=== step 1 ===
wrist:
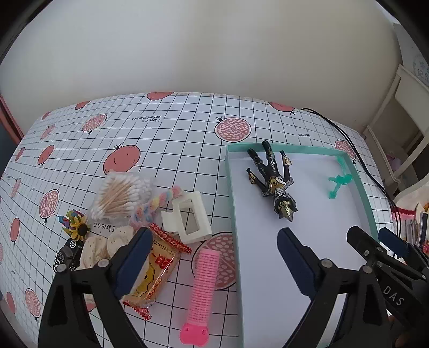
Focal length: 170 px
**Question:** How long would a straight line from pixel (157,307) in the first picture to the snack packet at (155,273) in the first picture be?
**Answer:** roughly 5.0 cm

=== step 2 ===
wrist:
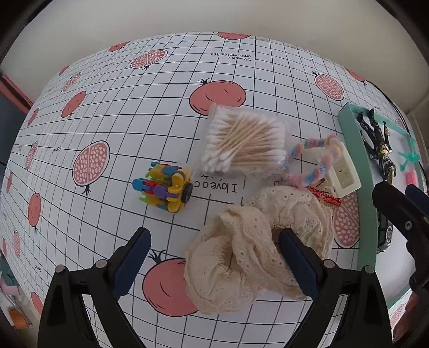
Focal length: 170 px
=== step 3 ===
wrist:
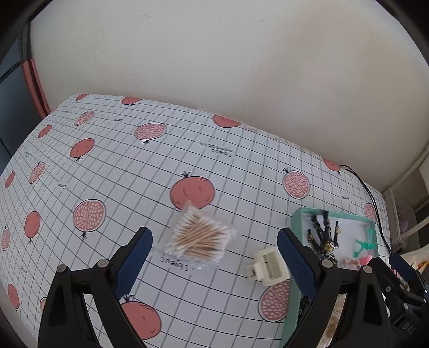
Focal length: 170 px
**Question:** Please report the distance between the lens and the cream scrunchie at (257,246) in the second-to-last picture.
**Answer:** roughly 9.2 cm

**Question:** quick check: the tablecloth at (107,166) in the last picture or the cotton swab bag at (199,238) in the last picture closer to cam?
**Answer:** the cotton swab bag

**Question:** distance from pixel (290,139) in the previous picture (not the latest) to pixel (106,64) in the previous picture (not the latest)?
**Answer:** roughly 40.1 cm

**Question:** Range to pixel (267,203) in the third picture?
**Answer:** roughly 26.7 cm

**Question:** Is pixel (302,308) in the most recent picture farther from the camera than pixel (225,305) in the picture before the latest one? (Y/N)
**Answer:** Y

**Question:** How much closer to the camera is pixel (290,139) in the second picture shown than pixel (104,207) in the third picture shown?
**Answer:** 6.3 cm

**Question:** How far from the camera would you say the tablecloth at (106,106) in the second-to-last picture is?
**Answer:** roughly 19.3 cm

